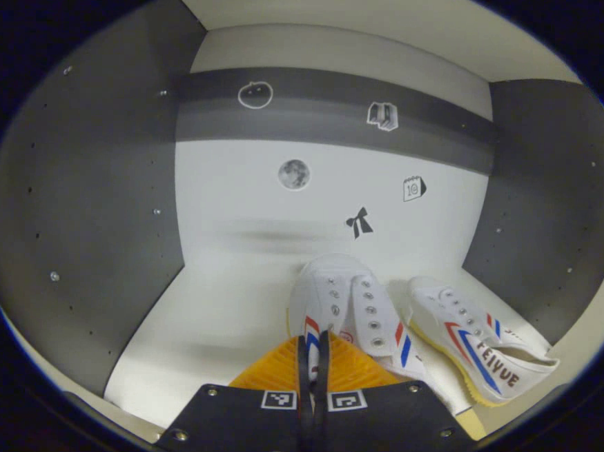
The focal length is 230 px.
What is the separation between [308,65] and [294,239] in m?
0.306

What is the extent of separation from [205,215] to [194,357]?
230mm

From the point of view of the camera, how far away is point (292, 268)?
35.6cm

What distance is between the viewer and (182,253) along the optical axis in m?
0.336

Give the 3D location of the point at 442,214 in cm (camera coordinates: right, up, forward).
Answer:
(24.7, 2.4, 33.4)

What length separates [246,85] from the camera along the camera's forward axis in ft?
0.815

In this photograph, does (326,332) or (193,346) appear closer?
(326,332)

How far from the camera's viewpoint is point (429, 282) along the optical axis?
251 millimetres

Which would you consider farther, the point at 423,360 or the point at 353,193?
the point at 353,193

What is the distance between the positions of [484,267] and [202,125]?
21.74 inches

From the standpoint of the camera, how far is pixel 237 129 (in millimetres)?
274

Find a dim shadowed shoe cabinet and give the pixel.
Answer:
(77, 204)

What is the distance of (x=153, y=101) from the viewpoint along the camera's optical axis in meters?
0.179

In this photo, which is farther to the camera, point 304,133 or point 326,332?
point 304,133

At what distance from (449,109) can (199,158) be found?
0.418 metres

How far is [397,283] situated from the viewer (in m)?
0.351

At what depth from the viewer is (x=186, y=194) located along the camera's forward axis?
0.303 metres

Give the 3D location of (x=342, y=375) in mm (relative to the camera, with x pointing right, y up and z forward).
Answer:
(18, -81, 80)
